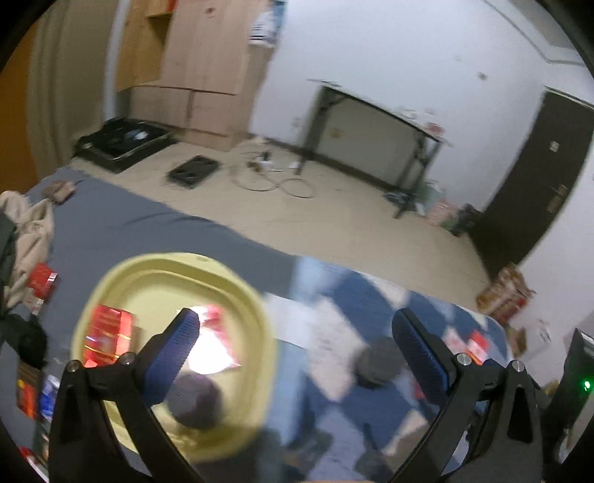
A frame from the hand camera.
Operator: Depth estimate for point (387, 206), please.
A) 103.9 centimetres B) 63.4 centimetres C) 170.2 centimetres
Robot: C
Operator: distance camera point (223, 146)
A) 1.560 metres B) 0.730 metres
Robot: A
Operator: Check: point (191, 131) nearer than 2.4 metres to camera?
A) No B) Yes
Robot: B
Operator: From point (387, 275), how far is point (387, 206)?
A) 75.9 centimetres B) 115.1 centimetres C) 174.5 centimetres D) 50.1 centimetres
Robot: A
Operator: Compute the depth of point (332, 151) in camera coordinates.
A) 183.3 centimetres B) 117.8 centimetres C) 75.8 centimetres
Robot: A
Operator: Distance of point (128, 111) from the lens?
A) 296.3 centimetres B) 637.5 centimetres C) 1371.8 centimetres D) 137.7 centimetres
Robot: D
